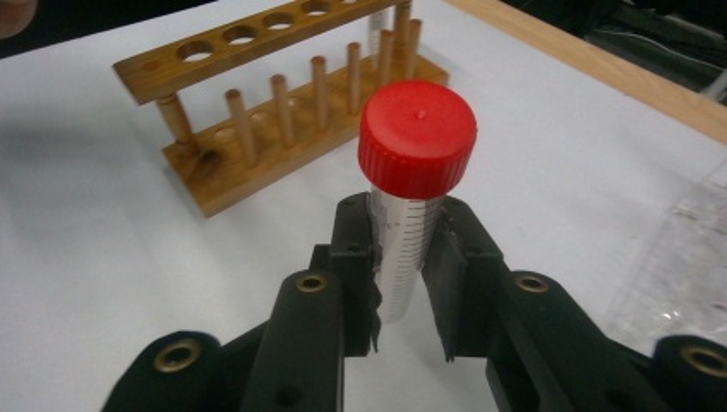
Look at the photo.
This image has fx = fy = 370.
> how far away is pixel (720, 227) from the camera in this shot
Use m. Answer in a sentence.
The range from the camera to pixel (720, 227) is 0.251 m.
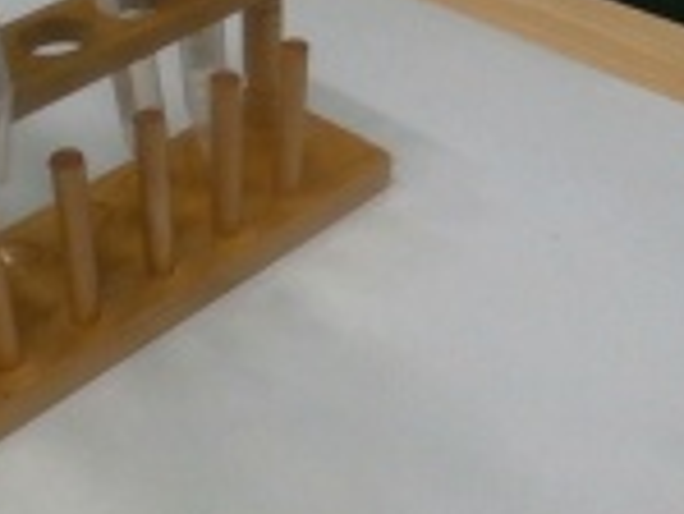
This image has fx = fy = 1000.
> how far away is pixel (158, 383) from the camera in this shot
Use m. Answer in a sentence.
The range from the camera to pixel (158, 383) is 0.305 m.
